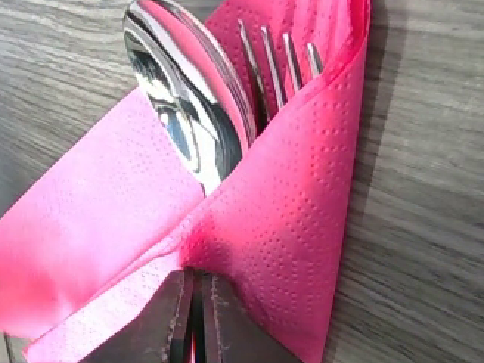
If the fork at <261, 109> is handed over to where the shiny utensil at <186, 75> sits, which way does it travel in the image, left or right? Left.
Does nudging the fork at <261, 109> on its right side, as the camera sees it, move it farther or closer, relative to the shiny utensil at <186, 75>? Closer.
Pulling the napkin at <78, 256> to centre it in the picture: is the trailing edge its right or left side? Left.
